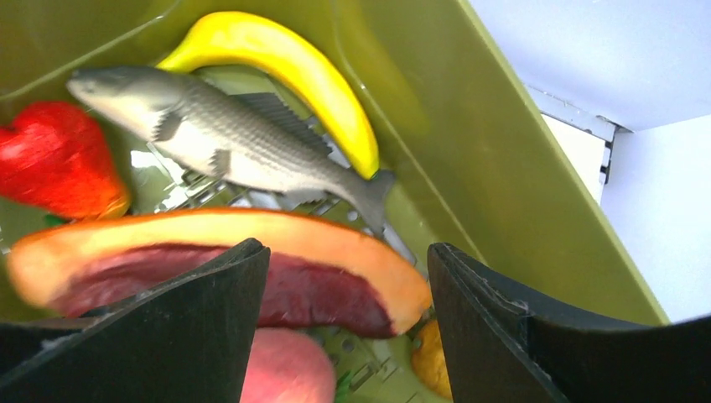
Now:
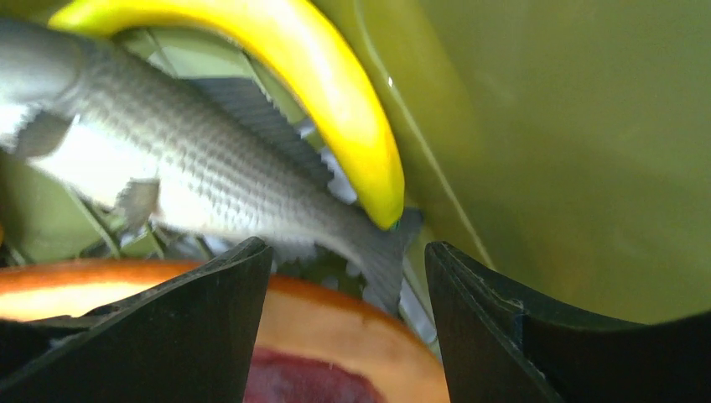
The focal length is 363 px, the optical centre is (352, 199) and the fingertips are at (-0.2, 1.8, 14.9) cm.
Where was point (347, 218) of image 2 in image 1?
[343, 173]
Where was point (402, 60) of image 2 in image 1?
[368, 73]
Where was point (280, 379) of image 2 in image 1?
[309, 281]
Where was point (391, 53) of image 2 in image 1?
[362, 69]
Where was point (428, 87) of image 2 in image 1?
[387, 88]
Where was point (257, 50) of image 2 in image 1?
[279, 74]
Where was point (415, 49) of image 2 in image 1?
[374, 64]
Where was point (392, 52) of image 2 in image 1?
[362, 68]
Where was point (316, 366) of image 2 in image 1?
[332, 272]
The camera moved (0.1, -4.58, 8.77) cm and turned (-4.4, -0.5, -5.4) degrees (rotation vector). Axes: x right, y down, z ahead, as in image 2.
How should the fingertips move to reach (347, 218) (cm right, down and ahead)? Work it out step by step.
In image 1: (343, 173)
Lens distortion: small
Without the rotation = (343, 173) rotated by (4.4, 0.5, 5.4) degrees = (350, 144)
Parallax in y = 144 - 218 = -74 px
Pixels from centre = 144 - 199 = -55 px
Depth = (focal length * move down - pixels from centre * move ahead) / parallax = (363 * (-4.58) - (-55) * 8.77) / (-74) = (-1662.54 - (-482.35)) / (-74) = -1180.19 / (-74) = 15.9 cm
Right of the camera = (x - centre x) * depth / focal length = (347 - 352) * 15.9 / 363 = -0.2 cm
Down from the camera = (y - centre y) * depth / focal length = (218 - 199) * 15.9 / 363 = 0.8 cm
Offset = (right, down, depth) - fingertips = (-0.2, 0.8, 15.9) - (-0.2, 1.8, 14.9) = (0.0, -1.0, 1.0) cm
Between the fingers? maybe
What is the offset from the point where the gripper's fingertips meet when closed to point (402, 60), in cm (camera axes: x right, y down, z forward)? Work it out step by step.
In image 1: (368, 73)
Lens distortion: small
Without the rotation = (368, 73) rotated by (4.4, 0.5, 5.4) degrees = (385, 43)
Parallax in x = 385 - 402 = -17 px
Pixels from centre = 385 - 352 = 33 px
Depth = (focal length * move right - pixels from centre * move ahead) / parallax = (363 * 0.1 - 33 * 8.77) / (-17) = (36.3 - 289.41) / (-17) = -253.11 / (-17) = 14.9 cm
Right of the camera = (x - centre x) * depth / focal length = (402 - 352) * 14.9 / 363 = 2.1 cm
Down from the camera = (y - centre y) * depth / focal length = (60 - 199) * 14.9 / 363 = -5.7 cm
Offset = (right, down, depth) - fingertips = (2.1, -5.7, 14.9) - (-0.2, 1.8, 14.9) = (2.3, -7.5, 0.0) cm
Between the fingers? no
